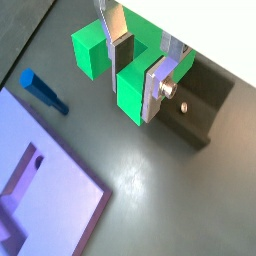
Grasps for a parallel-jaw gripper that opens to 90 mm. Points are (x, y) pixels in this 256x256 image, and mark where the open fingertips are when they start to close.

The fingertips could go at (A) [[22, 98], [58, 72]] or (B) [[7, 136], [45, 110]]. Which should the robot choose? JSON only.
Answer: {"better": "A", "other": "slips"}

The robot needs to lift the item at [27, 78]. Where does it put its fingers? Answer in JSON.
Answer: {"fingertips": [[32, 105], [49, 75]]}

